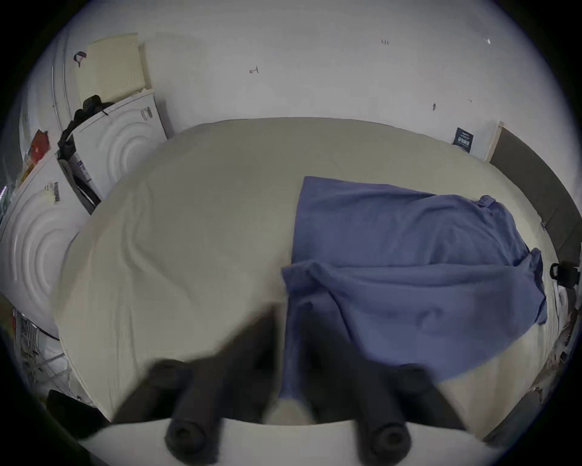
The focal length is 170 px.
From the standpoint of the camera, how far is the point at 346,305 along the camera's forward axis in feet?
0.512

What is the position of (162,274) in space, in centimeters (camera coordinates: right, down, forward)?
(-18.6, 5.9, 19.8)

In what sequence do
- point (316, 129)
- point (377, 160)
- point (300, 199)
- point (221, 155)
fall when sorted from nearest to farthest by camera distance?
point (300, 199) < point (377, 160) < point (221, 155) < point (316, 129)

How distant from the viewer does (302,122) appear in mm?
622

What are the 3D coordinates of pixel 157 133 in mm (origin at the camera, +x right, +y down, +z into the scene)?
(-773, -581, 681)

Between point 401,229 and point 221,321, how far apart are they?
257 mm

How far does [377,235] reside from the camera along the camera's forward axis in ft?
0.678

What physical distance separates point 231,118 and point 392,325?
3.577 ft

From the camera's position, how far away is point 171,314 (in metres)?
0.164

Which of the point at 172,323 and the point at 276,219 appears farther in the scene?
the point at 276,219

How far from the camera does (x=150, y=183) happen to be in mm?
372

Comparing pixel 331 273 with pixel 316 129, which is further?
pixel 316 129

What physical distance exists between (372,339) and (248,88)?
1.048 m

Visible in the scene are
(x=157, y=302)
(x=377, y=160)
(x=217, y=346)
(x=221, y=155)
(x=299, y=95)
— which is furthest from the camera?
(x=299, y=95)

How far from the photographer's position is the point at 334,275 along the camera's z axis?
0.167m

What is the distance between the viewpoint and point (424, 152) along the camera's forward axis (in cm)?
44.7

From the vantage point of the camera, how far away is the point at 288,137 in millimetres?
481

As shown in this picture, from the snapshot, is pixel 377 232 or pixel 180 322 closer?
pixel 180 322

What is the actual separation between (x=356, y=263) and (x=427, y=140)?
0.827 meters

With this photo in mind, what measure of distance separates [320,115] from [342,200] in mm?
753

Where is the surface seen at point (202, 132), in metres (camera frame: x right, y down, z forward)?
(-0.415, -0.477, 0.646)

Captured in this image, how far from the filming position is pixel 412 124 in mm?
668

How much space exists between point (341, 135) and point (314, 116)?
38.6cm
